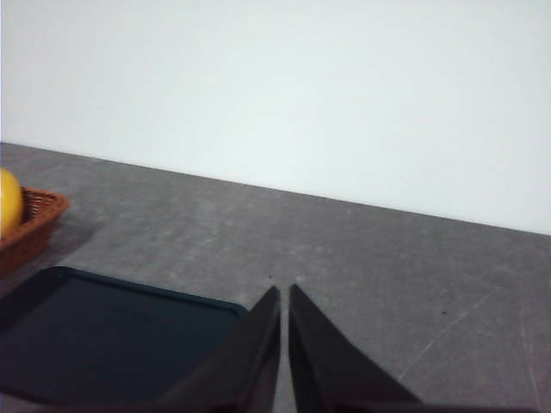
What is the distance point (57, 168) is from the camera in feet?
2.52

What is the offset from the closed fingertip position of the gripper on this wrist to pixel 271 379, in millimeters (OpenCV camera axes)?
(-4, 15, -24)

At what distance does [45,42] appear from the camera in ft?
2.46

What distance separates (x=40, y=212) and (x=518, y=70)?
28.64 inches

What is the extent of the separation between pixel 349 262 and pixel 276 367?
46.8 cm

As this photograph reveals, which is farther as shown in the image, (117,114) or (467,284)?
(117,114)

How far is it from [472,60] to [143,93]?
579 mm

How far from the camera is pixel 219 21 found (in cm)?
66.6

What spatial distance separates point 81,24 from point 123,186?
309 mm

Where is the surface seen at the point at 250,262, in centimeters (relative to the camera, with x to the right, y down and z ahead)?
(-4.4, 8.0, 54.1)

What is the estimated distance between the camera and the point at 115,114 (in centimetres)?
77.8

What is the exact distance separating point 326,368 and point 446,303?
0.48 meters

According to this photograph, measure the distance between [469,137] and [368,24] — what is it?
250 mm

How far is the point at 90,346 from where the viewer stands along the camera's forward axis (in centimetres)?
38.5

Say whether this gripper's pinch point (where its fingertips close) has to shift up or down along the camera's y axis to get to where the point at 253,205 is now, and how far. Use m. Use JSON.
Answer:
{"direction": "up", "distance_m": 0.030}

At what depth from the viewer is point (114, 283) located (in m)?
0.47

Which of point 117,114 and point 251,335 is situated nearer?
point 251,335

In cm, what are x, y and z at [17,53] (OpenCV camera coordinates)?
(-52.7, -30.2, 77.1)

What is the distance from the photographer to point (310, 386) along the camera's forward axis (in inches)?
3.27

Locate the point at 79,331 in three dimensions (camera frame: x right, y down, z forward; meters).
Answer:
(-0.208, 0.130, 0.400)

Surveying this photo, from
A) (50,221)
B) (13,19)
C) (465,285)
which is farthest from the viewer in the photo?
(13,19)

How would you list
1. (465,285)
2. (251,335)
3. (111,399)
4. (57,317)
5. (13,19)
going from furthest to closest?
(13,19) → (465,285) → (57,317) → (111,399) → (251,335)

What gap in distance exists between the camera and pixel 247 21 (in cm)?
65.7

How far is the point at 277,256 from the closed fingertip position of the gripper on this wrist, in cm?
44.0

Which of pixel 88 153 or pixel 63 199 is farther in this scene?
pixel 88 153

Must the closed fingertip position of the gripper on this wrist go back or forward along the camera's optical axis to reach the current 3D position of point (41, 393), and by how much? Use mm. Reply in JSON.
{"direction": "forward", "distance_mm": 207}

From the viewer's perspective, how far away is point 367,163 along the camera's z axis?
707mm
